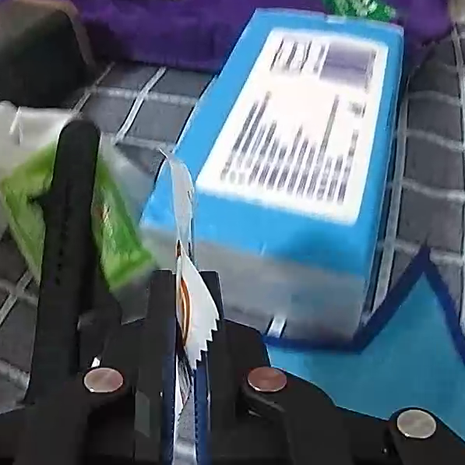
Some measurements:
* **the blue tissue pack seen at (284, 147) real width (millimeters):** 88
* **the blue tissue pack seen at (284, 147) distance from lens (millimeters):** 192
